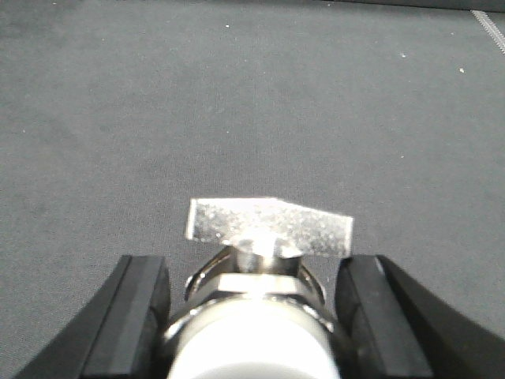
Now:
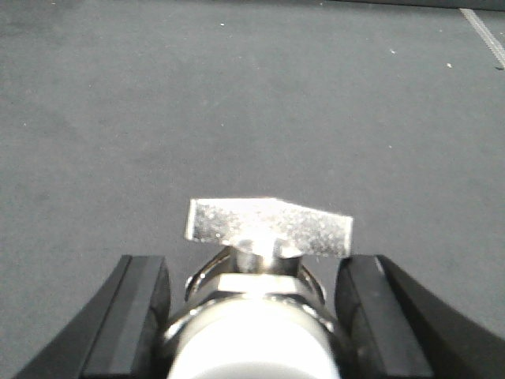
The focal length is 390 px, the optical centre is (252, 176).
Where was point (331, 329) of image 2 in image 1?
on the gripper
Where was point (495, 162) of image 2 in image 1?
out of view
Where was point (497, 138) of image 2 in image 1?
out of view
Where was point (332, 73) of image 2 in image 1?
[337, 78]
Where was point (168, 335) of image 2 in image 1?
on the gripper
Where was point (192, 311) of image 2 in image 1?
on the gripper
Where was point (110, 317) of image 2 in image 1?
on the gripper
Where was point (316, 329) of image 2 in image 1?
on the gripper
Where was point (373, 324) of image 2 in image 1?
on the gripper
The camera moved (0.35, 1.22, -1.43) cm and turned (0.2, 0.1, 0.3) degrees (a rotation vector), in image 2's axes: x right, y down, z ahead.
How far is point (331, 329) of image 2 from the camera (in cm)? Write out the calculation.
Same point in image 1: it moves with the camera, so can't triangulate
Depth by eye ≈ 8.8 cm
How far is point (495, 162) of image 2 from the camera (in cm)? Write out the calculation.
Same point in image 1: out of view, so can't triangulate
Depth by eye ≈ 50.3 cm
